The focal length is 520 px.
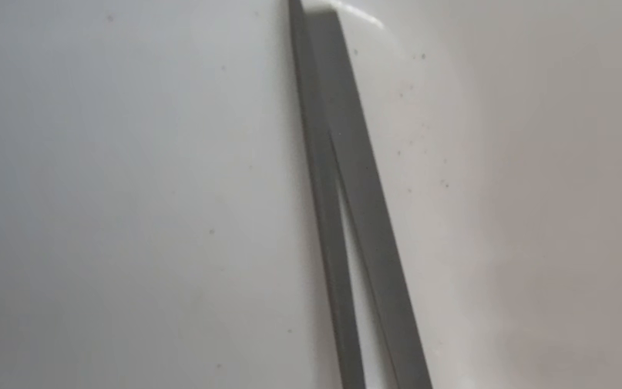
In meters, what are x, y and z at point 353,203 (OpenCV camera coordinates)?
(0.009, 0.002, 0.102)

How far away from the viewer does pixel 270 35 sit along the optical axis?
0.099 metres

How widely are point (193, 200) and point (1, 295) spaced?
32 millimetres

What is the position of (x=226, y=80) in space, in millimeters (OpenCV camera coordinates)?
(-13, -18, 98)

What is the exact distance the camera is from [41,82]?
3.55 inches

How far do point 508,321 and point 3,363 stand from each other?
3.78 inches

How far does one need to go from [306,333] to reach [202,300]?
0.022 metres

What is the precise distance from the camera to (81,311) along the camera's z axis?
3.69 inches

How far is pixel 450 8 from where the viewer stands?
3.93 inches

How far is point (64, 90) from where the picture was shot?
91 mm

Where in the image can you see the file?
[339,293]

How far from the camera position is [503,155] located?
10.4cm

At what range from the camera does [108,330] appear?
0.312ft

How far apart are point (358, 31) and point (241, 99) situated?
25 millimetres

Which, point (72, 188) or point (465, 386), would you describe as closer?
point (72, 188)

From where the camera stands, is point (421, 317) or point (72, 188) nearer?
point (72, 188)

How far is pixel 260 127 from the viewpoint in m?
0.100
